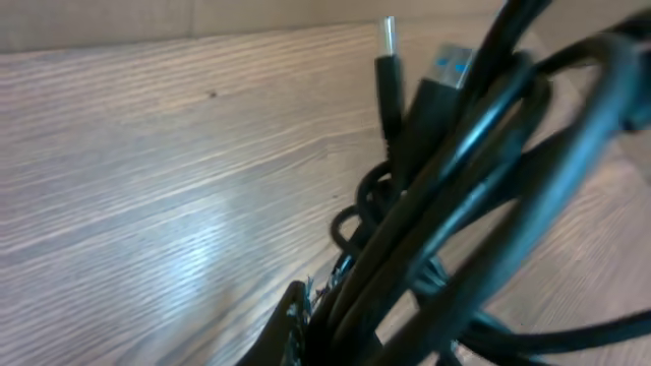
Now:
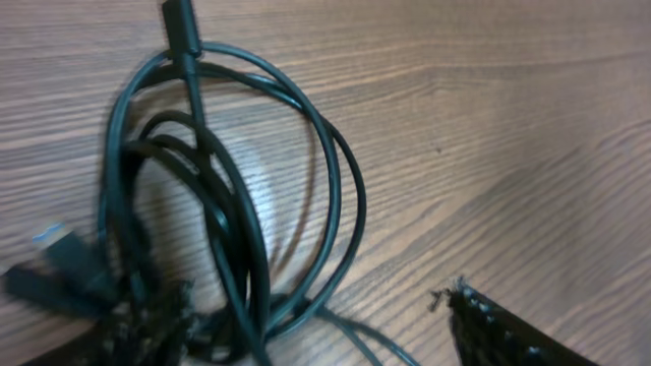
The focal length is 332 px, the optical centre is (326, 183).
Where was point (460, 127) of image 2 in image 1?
[350, 177]
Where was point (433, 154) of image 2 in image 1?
[331, 200]
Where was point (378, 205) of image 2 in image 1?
[291, 245]
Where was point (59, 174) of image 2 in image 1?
[57, 260]
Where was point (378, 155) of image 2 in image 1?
[288, 208]
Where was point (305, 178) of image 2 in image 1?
[233, 234]
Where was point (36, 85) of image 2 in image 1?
[36, 203]
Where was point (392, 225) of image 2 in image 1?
[303, 257]
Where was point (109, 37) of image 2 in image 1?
[83, 161]
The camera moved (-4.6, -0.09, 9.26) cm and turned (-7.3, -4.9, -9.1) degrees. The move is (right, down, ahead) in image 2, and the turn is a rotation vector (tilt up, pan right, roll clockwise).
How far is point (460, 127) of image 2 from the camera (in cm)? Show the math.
Same point in image 1: (350, 177)
Lens distortion: small
Without the rotation = (350, 177) rotated by (7.3, 4.9, 9.1) degrees = (383, 140)
Shift in x = 383 - 460 = -77 px
Pixels from centre = 383 - 326 = 57 px
Depth = (focal length * move right - pixels from centre * move ahead) / shift = (332 * (-4.6) - 57 * 9.26) / (-77) = (-1527.2 - 527.82) / (-77) = -2055.02 / (-77) = 26.7 cm
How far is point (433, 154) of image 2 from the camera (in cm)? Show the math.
Same point in image 1: (331, 200)
Lens distortion: small
Without the rotation = (331, 200) rotated by (7.3, 4.9, 9.1) degrees = (360, 161)
Shift in x = 360 - 433 = -73 px
Pixels from centre = 360 - 326 = 34 px
Depth = (focal length * move right - pixels from centre * move ahead) / shift = (332 * (-4.6) - 34 * 9.26) / (-73) = (-1527.2 - 314.84) / (-73) = -1842.04 / (-73) = 25.2 cm
